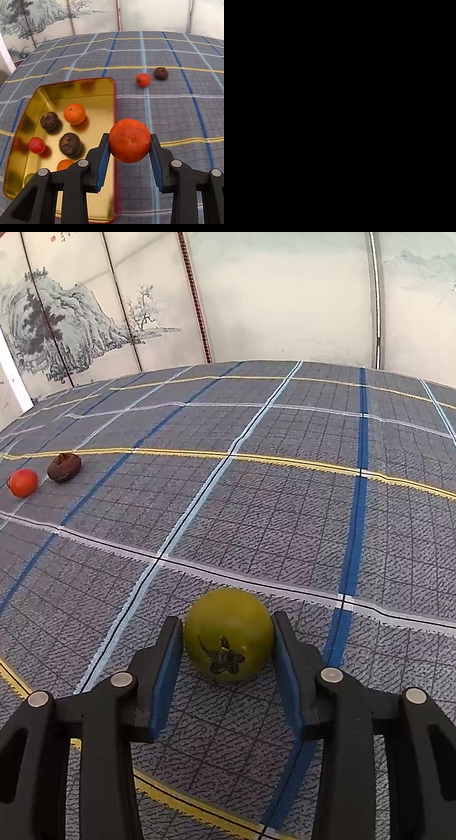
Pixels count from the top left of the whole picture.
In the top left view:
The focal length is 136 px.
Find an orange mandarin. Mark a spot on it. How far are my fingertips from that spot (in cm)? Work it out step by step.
Where the fingertips would meet: at (128, 137), depth ≈ 13.1 cm
Orange mandarin: at (129, 140), depth ≈ 9.7 cm
Ahead = object depth − fingertip depth = 9.7 − 13.1 = -3.4 cm
Right of the fingertips ≈ 0.1 cm
Down from the fingertips ≈ -0.7 cm
Straight-line distance = √(ahead² + right² + down²) = √((-3.4)² + 0.1² + (-0.7)²) = 3.5 cm
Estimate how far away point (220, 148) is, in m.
0.192
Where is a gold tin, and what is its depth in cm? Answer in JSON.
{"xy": [75, 90], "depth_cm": 27.2}
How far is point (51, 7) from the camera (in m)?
0.845
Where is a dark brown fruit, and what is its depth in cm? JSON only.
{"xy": [161, 73], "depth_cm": 31.0}
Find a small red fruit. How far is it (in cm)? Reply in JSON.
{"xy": [143, 79], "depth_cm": 28.8}
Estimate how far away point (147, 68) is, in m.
0.356
